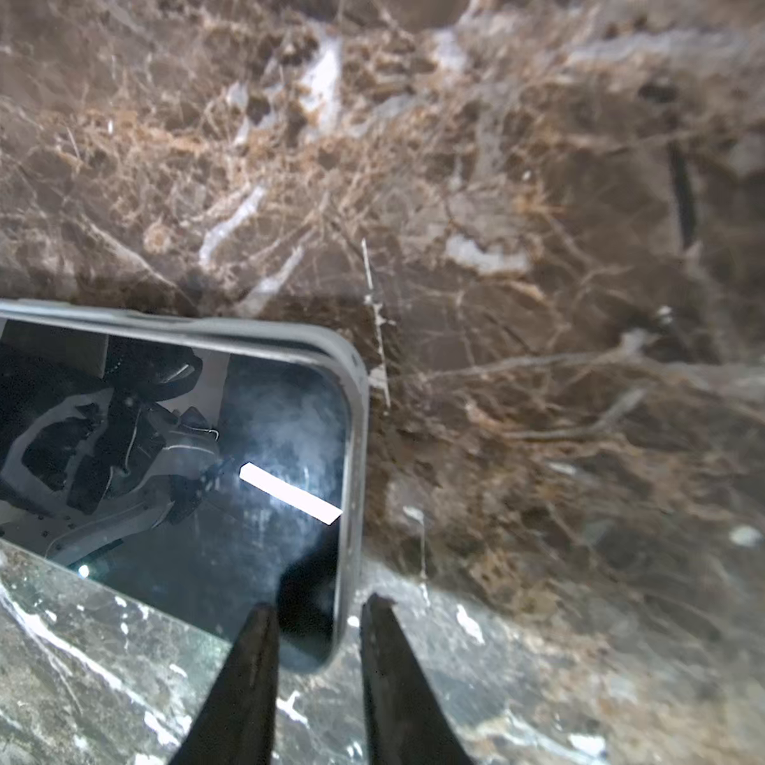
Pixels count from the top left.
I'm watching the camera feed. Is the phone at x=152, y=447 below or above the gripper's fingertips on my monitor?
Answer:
above
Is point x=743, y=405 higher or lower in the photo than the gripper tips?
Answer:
higher
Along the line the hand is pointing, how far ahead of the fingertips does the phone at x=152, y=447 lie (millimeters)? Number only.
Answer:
26
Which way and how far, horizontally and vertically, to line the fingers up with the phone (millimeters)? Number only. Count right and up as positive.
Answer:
(-40, +26)
